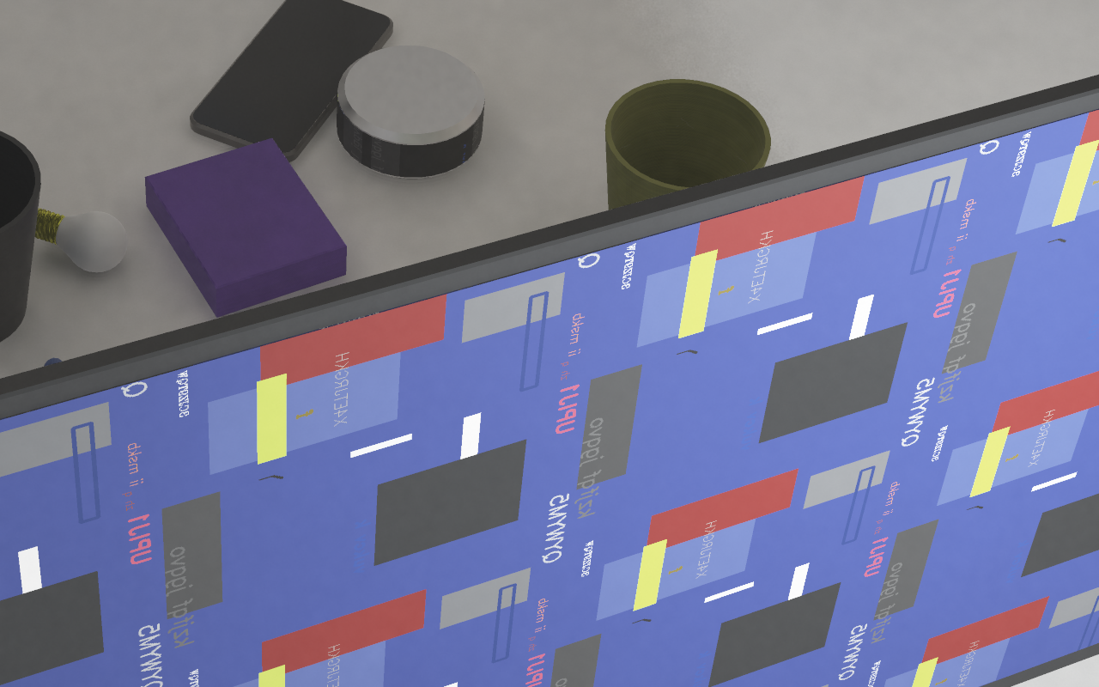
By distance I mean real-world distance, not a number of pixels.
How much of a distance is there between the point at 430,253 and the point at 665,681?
0.48 metres

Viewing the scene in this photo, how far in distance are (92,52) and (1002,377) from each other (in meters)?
0.74

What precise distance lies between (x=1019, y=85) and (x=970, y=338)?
2.207 ft

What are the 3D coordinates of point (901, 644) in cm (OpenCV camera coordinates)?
(14.9, 12.7, 109.9)

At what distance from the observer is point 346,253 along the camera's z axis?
142.8 centimetres

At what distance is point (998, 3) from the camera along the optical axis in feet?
5.42

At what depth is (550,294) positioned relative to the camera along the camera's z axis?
0.83 metres

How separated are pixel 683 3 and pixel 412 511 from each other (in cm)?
80.5

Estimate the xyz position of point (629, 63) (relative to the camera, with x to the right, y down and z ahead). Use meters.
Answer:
(0.049, -0.170, 1.582)

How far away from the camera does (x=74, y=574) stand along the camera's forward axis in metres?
0.82

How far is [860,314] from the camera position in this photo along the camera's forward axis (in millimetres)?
914

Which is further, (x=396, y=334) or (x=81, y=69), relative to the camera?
(x=81, y=69)

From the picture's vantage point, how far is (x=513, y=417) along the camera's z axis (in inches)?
34.12

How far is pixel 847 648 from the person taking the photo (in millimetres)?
1081

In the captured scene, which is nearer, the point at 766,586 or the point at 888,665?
the point at 766,586

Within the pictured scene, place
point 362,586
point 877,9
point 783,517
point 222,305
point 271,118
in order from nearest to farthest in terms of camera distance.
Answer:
point 362,586 < point 783,517 < point 222,305 < point 271,118 < point 877,9

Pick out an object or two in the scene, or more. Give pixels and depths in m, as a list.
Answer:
- bulb (85, 238): 1.404 m
- phone (289, 75): 1.539 m

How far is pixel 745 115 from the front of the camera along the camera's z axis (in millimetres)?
1404
